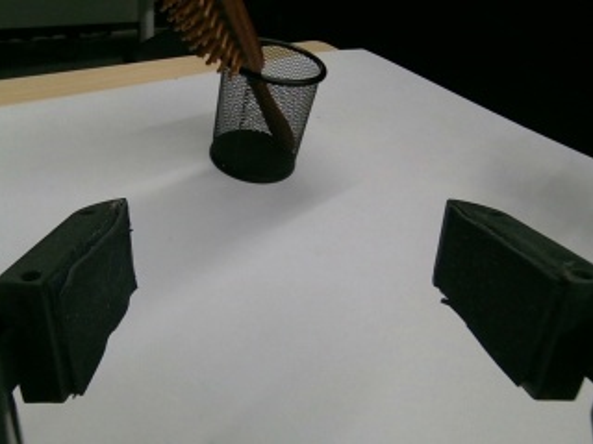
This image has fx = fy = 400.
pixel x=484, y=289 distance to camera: 4 inches.
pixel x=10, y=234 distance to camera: 10 inches.
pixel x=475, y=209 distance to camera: 4 inches.
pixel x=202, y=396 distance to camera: 8 inches.
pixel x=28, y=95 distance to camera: 16 inches.
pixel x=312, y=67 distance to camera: 14 inches.
